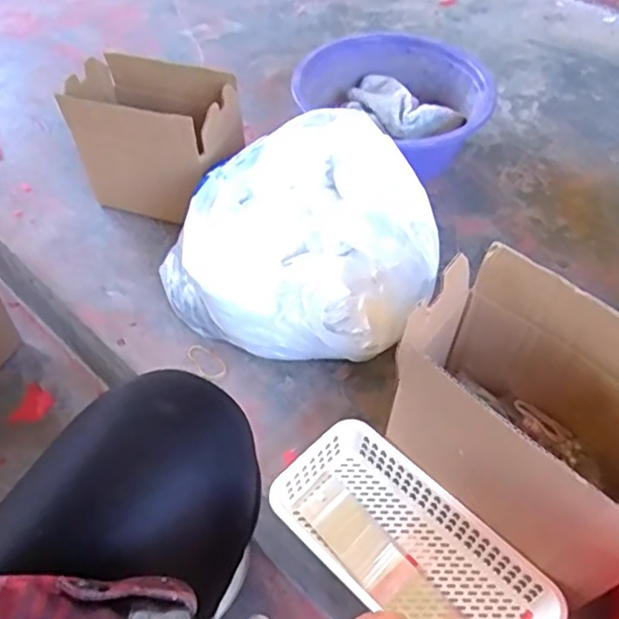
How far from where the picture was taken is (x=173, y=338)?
78.1cm

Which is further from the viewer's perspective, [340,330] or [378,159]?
[378,159]

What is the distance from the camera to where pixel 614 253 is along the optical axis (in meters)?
0.874

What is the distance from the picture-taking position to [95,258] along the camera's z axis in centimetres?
84.4

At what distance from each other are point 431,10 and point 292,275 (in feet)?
2.941

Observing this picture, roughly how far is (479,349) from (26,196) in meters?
0.682

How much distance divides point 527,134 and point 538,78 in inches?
6.81

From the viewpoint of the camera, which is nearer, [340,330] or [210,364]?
[340,330]

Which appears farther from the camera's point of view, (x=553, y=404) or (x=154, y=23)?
(x=154, y=23)

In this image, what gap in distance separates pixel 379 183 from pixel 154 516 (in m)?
0.486

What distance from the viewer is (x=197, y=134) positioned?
29.40 inches

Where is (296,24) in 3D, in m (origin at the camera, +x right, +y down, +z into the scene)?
(-0.024, -0.548, 1.206)

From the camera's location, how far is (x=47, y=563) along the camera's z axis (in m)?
0.360

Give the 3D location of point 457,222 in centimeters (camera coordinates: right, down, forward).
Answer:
(21.1, -12.4, 89.3)

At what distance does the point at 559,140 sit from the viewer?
1.013 meters

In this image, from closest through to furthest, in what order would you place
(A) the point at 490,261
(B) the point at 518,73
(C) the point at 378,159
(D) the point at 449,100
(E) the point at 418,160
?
1. (A) the point at 490,261
2. (C) the point at 378,159
3. (E) the point at 418,160
4. (D) the point at 449,100
5. (B) the point at 518,73

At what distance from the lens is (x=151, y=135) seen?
2.509ft

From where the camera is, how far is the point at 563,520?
48.9 cm

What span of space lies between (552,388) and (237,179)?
0.417m

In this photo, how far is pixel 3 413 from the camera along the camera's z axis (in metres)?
0.924

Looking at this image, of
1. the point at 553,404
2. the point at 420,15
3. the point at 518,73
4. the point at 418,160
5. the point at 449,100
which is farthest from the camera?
the point at 420,15

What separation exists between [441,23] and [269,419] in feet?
3.034

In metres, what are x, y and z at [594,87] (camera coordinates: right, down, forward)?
(0.498, -0.387, 1.097)
